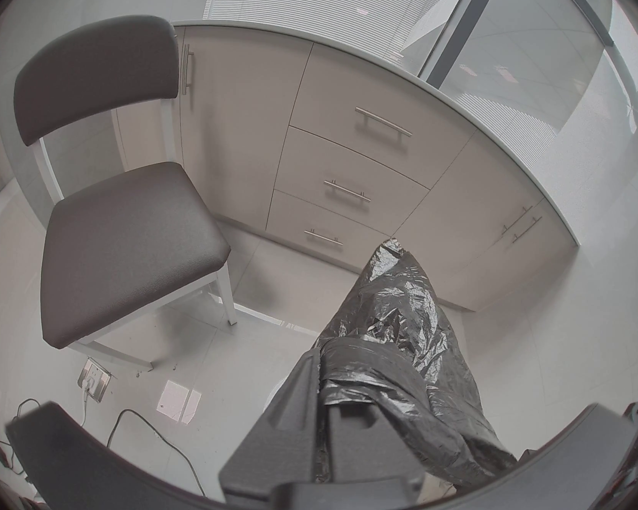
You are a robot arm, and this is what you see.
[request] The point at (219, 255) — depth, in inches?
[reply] 12.4 inches
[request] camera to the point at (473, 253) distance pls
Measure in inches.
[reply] 25.9 inches
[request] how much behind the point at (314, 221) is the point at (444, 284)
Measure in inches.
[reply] 4.6 inches
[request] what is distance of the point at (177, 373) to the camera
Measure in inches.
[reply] 19.4 inches
